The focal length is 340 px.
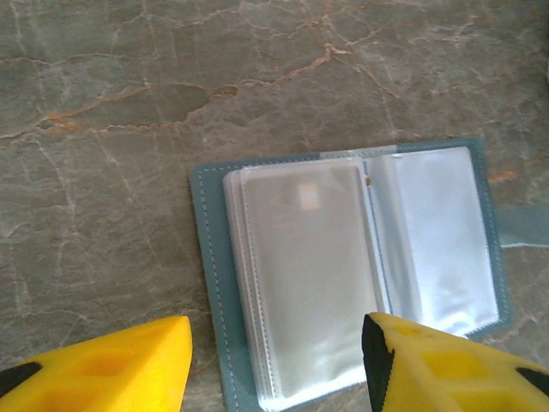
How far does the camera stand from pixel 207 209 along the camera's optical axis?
0.132m

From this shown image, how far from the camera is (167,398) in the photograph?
3.11 inches

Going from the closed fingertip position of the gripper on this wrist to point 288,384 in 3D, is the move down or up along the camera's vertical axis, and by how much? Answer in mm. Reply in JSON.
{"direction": "down", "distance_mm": 34}

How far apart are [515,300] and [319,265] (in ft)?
0.441

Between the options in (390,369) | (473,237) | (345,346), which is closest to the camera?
(390,369)

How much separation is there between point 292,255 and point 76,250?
80mm

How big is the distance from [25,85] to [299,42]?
11.5 centimetres

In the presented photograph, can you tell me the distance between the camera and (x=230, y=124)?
145 mm

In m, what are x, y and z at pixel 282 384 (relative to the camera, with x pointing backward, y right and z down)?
(-0.129, 0.005, 0.068)

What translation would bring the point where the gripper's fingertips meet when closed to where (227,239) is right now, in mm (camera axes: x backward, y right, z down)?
(-39, -18, -22)

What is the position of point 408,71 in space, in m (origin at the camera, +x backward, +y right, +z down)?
(-0.181, 0.075, -0.073)

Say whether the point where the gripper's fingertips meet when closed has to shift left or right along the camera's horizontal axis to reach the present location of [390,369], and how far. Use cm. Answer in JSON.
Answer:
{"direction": "right", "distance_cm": 2.4}

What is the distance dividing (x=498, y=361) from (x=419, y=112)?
147 mm

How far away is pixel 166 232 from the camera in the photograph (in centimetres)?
13.2

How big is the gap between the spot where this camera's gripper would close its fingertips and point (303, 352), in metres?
0.046

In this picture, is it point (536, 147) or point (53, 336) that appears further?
point (536, 147)

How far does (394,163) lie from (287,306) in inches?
3.29

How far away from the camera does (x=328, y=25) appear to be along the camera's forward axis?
0.548ft

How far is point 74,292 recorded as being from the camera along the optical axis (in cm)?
11.9

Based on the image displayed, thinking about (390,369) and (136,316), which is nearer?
(390,369)

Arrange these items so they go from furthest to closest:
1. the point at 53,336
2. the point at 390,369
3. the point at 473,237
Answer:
the point at 473,237, the point at 53,336, the point at 390,369

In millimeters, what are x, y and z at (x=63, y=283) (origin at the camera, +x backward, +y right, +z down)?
(-118, -73, 27)

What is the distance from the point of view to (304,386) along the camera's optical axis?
131 mm

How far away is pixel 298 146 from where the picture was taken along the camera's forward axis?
15.5cm

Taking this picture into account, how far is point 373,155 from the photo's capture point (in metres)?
0.161

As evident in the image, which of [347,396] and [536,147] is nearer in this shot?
[347,396]

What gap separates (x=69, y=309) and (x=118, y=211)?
1.50 inches
